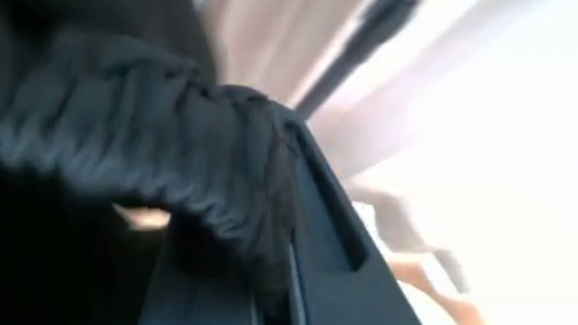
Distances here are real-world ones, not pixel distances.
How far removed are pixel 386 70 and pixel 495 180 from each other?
0.830ft

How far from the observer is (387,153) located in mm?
947

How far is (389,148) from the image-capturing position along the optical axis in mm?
939

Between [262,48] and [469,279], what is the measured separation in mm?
719

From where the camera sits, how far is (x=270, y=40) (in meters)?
0.99

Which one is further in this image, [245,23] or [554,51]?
[245,23]

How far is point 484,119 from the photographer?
0.74 meters

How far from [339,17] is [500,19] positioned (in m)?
0.23

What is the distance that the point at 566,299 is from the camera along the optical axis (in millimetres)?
1052

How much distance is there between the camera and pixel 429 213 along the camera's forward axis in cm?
107.1

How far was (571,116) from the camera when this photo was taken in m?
0.70

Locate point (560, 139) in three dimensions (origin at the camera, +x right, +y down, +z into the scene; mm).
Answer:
(363, -33, 739)

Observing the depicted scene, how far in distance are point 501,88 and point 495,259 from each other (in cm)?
51.9

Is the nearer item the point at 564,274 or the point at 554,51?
the point at 554,51

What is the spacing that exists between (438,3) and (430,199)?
0.45 meters

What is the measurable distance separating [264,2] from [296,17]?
0.256 ft

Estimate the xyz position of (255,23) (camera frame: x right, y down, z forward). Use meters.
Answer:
(-0.065, -0.258, 0.919)

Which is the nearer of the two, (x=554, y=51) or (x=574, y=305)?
(x=554, y=51)

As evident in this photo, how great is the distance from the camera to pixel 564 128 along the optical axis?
0.72 meters

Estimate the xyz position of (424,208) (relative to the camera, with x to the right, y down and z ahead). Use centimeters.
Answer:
(26.9, 9.2, 107.5)

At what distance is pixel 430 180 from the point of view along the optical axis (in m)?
1.02
